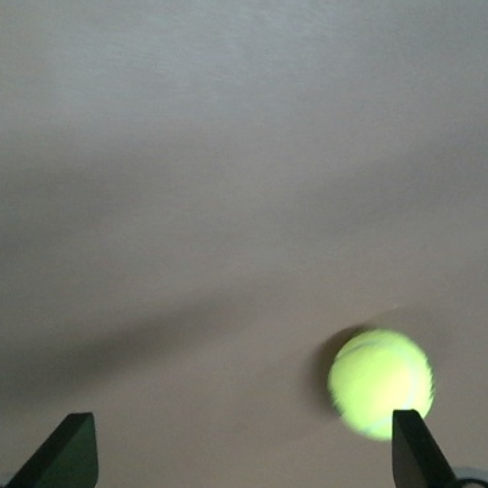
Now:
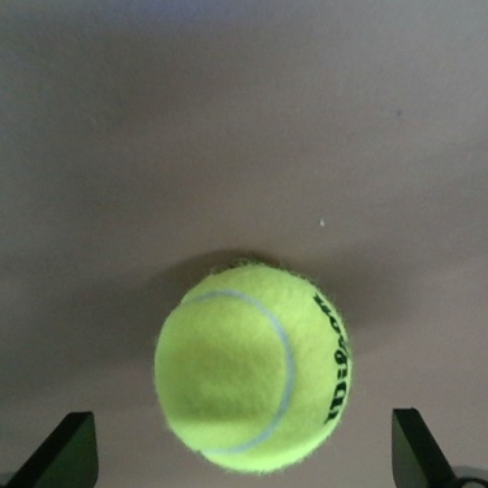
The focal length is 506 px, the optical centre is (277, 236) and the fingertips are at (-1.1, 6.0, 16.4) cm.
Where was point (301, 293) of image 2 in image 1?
[407, 341]
